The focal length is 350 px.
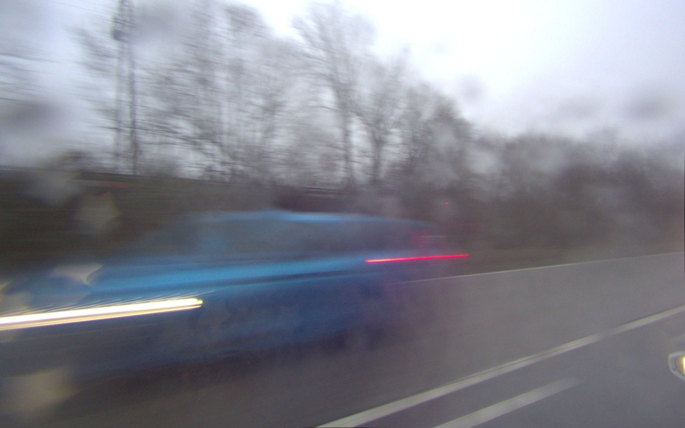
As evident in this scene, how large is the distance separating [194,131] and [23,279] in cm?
1178

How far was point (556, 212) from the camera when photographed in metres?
22.3

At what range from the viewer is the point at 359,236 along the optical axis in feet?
14.6

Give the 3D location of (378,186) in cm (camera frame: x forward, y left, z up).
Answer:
(1803, -171, 148)

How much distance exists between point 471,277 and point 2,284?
862 centimetres

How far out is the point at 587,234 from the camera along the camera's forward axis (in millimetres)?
24132

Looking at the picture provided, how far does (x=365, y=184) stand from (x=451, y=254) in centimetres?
1410

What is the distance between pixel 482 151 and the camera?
130 ft

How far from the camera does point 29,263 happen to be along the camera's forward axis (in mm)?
8582

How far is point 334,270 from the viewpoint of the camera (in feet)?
12.1

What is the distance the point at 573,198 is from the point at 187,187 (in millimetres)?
26837

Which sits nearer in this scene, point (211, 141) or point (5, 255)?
point (5, 255)

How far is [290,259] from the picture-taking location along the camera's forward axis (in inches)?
140

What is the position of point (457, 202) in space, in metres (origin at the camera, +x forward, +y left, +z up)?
(19.51, -6.22, 0.77)

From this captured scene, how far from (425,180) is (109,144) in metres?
16.6

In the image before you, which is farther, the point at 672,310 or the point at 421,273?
the point at 672,310

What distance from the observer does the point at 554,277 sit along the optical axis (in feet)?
28.5

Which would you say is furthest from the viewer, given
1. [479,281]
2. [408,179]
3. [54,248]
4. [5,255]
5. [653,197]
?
[653,197]

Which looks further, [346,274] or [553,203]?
[553,203]

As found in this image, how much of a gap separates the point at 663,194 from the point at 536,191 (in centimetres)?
2057

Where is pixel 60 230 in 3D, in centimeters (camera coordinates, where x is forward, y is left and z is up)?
(869, 705, -33)

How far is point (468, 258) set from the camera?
482cm

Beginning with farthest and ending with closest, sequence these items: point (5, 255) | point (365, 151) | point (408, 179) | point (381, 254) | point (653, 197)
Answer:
1. point (653, 197)
2. point (408, 179)
3. point (365, 151)
4. point (5, 255)
5. point (381, 254)
